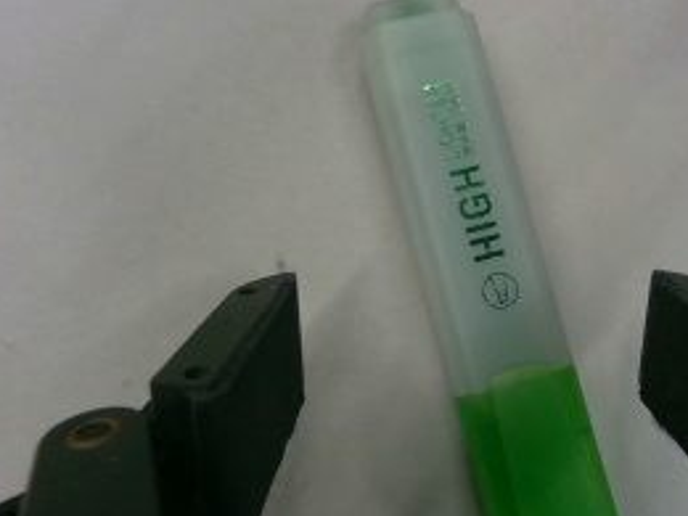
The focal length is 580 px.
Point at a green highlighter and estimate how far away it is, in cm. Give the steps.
Pixel: (490, 310)
Endpoints: (432, 309), (547, 276)
Apparent size = √((547 - 432)² + (309 - 276)²) = 120 px
True size ≈ 2.3 cm
Depth = focal length · true size / apparent size = 580 · 2.3 / 120 = 11.1 cm
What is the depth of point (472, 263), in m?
0.111
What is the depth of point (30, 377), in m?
0.114
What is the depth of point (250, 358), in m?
0.072
